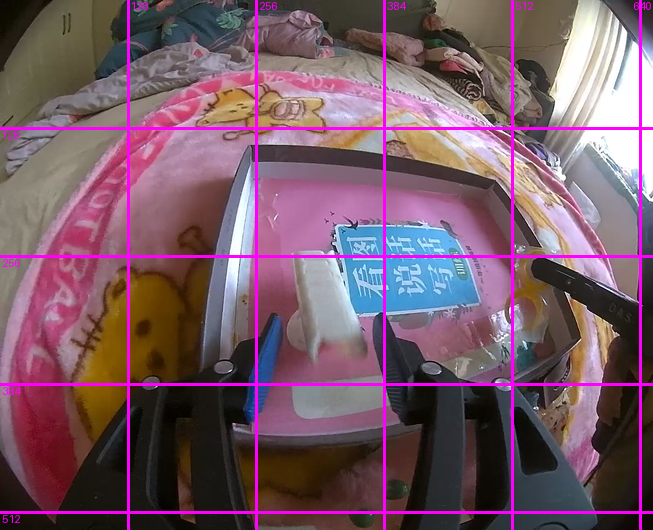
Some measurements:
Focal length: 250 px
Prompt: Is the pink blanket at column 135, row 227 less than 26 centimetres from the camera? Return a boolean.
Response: True

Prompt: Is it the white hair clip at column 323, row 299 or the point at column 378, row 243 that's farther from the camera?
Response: The point at column 378, row 243.

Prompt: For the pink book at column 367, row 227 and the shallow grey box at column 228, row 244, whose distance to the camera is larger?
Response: The pink book.

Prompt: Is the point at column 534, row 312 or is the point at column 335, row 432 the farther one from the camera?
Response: The point at column 534, row 312.

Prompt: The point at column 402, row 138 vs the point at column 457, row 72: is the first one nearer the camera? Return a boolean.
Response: True

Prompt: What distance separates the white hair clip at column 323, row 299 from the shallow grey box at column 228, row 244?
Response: 8.1 centimetres.

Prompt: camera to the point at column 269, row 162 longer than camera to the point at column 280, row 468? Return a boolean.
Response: True

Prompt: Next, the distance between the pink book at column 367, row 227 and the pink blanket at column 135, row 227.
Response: 21.0 centimetres.

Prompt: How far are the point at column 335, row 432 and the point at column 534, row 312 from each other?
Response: 21.8 centimetres.

